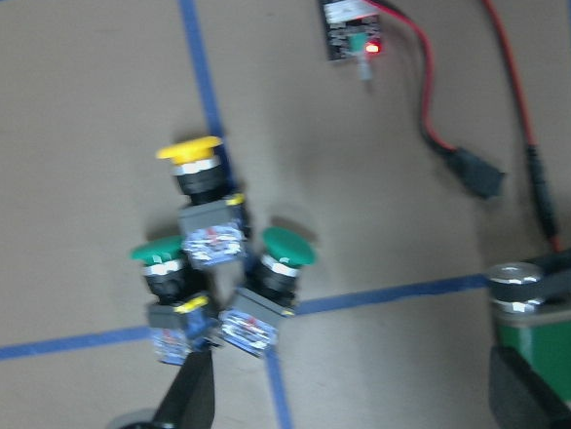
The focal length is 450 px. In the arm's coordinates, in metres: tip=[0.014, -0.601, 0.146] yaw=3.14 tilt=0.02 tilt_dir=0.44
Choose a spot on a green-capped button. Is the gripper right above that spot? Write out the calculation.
Green-capped button: pixel (291, 251)
Going straight down, the gripper lands at: (335, 253)
Offset right in the picture: about -0.028 m
Offset up in the picture: about 0.010 m
Picture right, in the arm's axes = (cos(yaw), sin(yaw)) = (cos(3.14), sin(3.14)) = (-1.000, 0.002)
Picture up, in the arm's axes = (-sin(yaw), cos(yaw)) = (-0.002, -1.000)
Move = offset right * picture right + offset up * picture up = -0.028 * (-1.000, 0.002) + 0.010 * (-0.002, -1.000) = (0.028, -0.010) m
Target = tip + move = (0.014, -0.601) + (0.028, -0.010) = (0.042, -0.611) m
Distance to move = sqrt(0.028^2 + (-0.010)^2) = 0.030 m
Lined up (within 0.02 m)? 0.030 >= 0.02, so no
